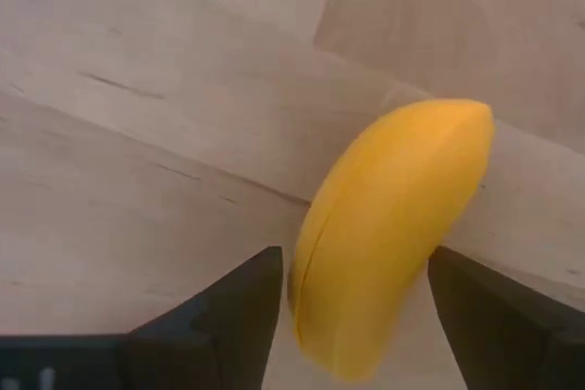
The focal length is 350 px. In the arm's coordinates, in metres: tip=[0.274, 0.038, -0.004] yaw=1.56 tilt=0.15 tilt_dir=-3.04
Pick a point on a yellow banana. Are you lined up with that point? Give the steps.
Yellow banana: at (399, 187)
Going straight down, the gripper lands at: (361, 257)
Gap right in the image ≈ 0.008 m
Gap up in the image ≈ 0.024 m
Image right, in the arm's axes = (cos(yaw), sin(yaw)) = (cos(1.56), sin(1.56)) = (0.011, 1.000)
Image up, in the arm's axes = (-sin(yaw), cos(yaw)) = (-1.000, 0.011)
Move = gap right × image right + gap up × image up = 0.008 × (0.011, 1.000) + 0.024 × (-1.000, 0.011) = (-0.024, 0.008) m
Goal = tip + move = (0.274, 0.038) + (-0.024, 0.008) = (0.250, 0.046) m
Distance to move = √((-0.024)² + 0.008²) = 0.025 m
Lined up (within 0.02 m)? 0.025 ≥ 0.02, so no
